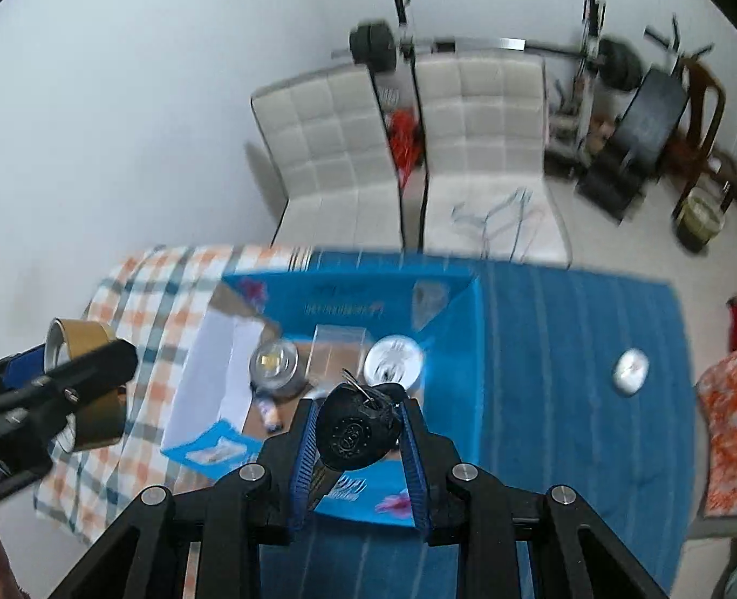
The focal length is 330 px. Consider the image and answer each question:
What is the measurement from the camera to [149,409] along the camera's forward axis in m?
0.459

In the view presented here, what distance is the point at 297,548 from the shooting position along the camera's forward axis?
0.318m

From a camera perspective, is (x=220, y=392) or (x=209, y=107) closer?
(x=220, y=392)

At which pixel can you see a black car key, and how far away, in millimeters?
(354, 432), 107 millimeters

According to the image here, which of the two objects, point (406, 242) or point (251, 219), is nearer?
point (406, 242)

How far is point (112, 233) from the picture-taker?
61.4cm

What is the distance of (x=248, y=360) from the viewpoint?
43.0 cm

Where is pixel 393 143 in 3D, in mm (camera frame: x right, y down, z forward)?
(132, -791, 1556)

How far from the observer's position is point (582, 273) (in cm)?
42.6

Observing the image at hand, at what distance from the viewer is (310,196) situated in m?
1.130

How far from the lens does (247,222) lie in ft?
3.757

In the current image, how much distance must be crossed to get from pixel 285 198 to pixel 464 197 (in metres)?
0.776

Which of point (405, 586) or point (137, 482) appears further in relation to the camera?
point (137, 482)

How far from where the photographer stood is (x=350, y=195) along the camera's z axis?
1.080m

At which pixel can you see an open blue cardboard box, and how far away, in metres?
[359,303], 0.405 metres

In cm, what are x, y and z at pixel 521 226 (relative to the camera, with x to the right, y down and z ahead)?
(43.2, -21.0, 85.7)

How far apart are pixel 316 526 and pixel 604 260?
148.2 cm

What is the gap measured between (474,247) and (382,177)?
0.406 m

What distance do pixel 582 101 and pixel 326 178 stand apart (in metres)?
1.516
